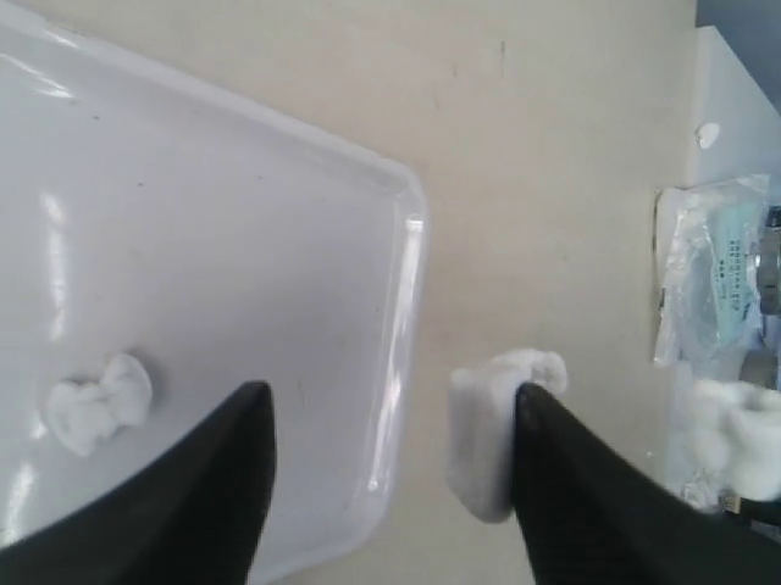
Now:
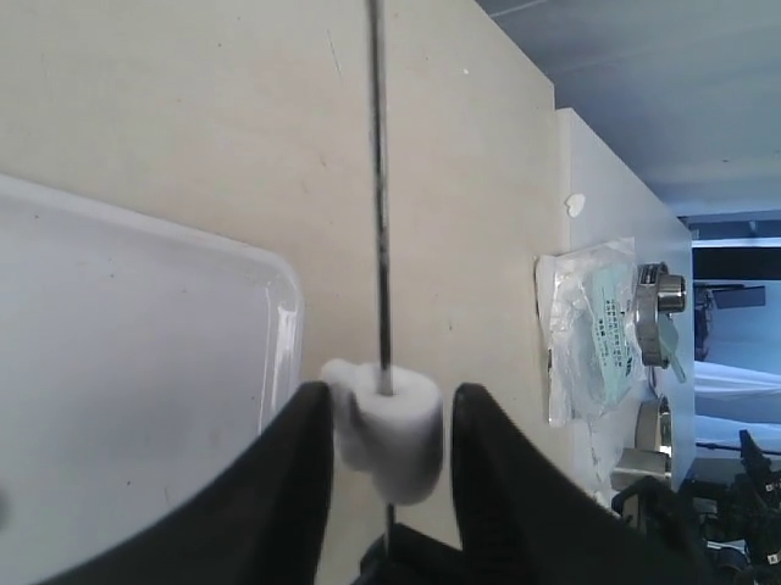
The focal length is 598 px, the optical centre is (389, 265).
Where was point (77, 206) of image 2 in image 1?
[233, 108]
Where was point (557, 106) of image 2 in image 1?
[698, 22]
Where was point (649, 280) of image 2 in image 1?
[775, 224]
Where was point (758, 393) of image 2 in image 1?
out of view
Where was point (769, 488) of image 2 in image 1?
out of view
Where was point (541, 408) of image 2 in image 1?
[647, 347]
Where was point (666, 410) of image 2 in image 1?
[775, 363]
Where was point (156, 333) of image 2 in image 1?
[297, 238]
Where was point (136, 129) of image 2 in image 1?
[283, 32]
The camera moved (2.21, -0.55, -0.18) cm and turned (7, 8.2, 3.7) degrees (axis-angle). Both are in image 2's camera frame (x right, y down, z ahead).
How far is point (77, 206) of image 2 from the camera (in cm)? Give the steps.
In image 1: (233, 108)
Lens distortion: small
With the camera's turn undone = (233, 108) rotated by (-7, -8.2, -3.7) degrees = (134, 192)
Parallax in x = 134 − 77 = 57 px
Pixels from centre = 134 − 389 = -255 px
Depth = (focal length × move right − pixels from centre × move ahead) ÷ parallax = (598 × 2.21 − (-255) × (-0.18)) ÷ 57 = (1321.58 − 45.9) ÷ 57 = 1275.68 ÷ 57 = 22.4 cm
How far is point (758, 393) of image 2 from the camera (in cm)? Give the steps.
In image 1: out of view, so can't triangulate
Depth ≈ 339.0 cm
